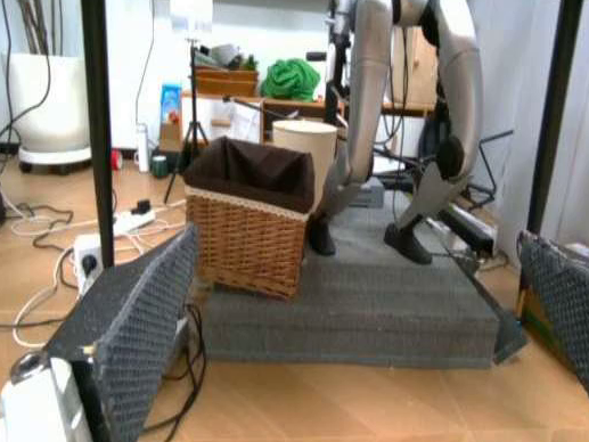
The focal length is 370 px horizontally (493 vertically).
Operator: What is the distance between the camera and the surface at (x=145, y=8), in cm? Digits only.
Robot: 239.7
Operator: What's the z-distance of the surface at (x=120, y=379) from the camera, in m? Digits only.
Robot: 0.079
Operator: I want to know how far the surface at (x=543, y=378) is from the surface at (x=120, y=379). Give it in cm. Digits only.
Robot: 111.2
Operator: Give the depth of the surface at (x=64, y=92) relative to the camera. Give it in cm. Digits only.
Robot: 214.3
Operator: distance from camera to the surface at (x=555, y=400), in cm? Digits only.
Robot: 84.6
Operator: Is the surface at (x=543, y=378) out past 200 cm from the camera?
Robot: No
